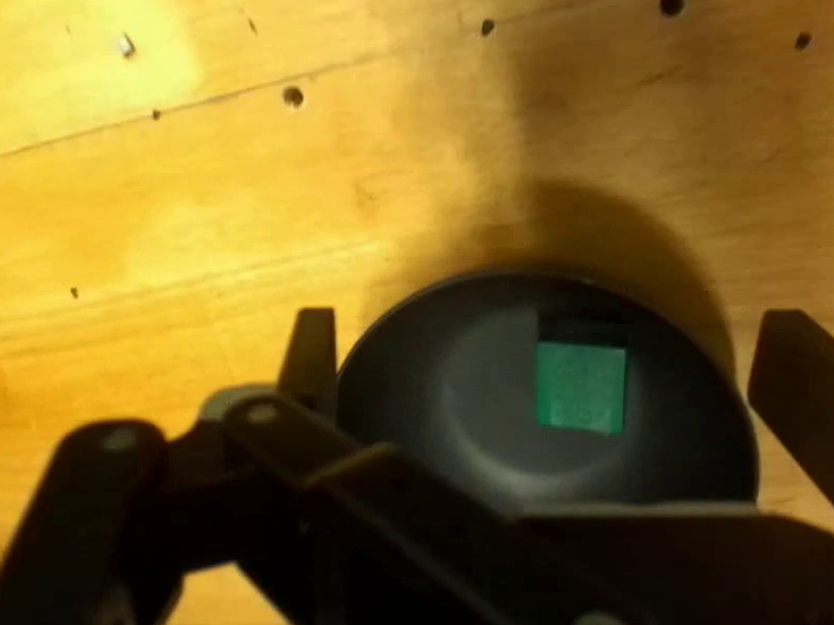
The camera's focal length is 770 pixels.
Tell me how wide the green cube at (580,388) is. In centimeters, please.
3.9 cm
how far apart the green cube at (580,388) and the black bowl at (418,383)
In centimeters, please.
7.8 cm
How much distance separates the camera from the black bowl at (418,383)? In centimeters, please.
37.2 cm
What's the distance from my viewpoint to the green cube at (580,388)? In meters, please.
0.344 m
